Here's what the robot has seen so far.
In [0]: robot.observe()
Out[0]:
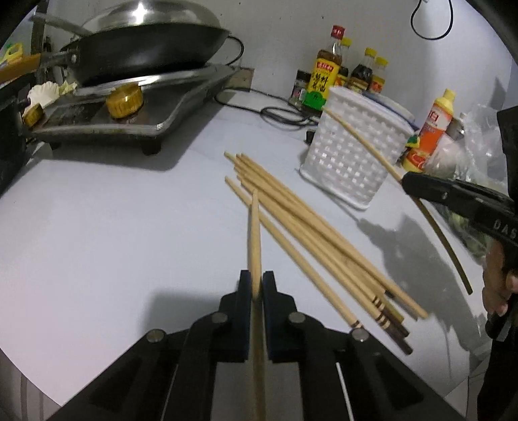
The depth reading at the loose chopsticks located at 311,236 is 0.181 m.
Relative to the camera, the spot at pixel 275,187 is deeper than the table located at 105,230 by 0.074 m.
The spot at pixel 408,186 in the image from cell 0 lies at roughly 0.137 m from the camera.
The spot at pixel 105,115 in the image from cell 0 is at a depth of 0.161 m.
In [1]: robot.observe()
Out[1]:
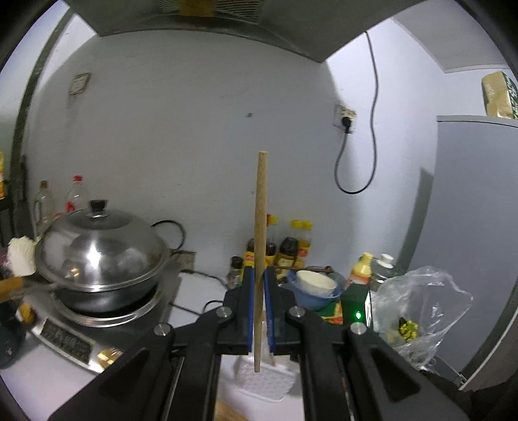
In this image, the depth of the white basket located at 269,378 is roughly 0.235 m.
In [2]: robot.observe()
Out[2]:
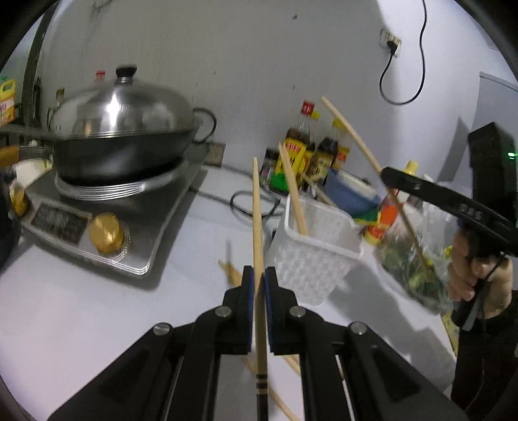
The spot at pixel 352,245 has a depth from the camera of 0.236 m.
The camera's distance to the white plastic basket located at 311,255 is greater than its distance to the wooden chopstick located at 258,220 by 0.048 m.
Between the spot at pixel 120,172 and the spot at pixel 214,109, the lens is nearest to the spot at pixel 120,172.
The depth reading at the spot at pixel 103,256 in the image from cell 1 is 0.253 m.
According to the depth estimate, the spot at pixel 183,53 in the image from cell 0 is 0.220 m from the camera.
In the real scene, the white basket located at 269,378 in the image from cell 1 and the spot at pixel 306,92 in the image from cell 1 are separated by 0.771 m, point to point.
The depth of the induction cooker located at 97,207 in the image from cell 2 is 0.204 m.
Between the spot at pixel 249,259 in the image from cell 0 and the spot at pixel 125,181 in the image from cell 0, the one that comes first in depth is the spot at pixel 249,259 in the image from cell 0.
